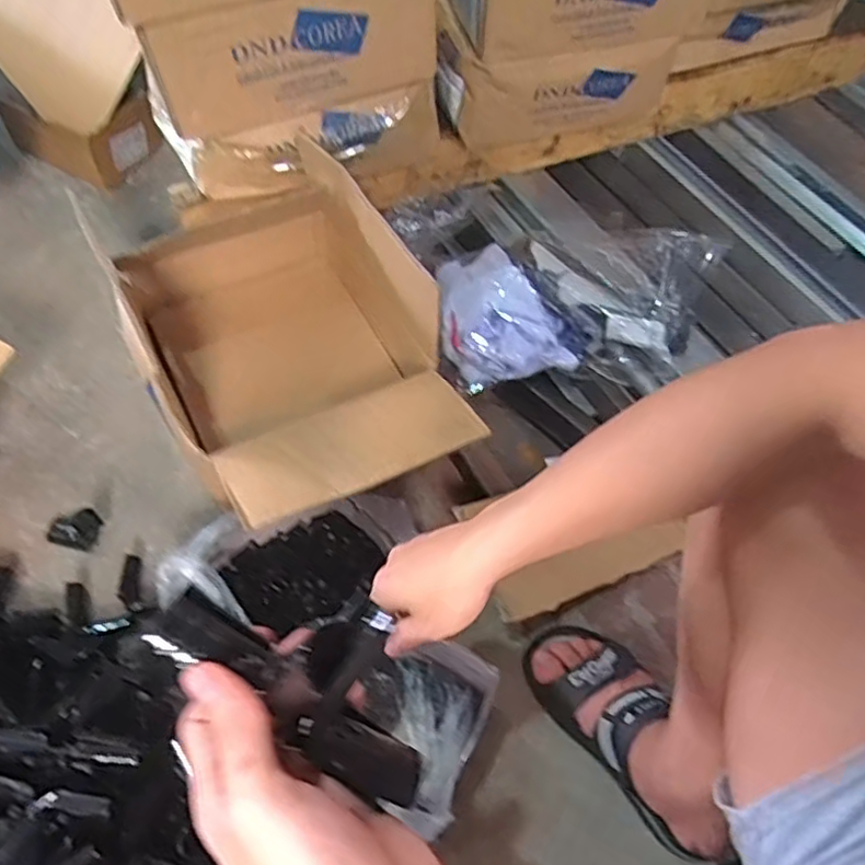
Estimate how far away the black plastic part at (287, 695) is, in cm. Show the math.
Opposite edges: (178, 597), (414, 799)
True size ≈ 13.3 cm
Apparent size = sqrt((414 - 178)^2 + (799 - 597)^2) = 311 px
Focal length ≈ 700 px
Distance = focal length * true size / apparent size = 700 * 13.3 / 311 = 29.9 cm
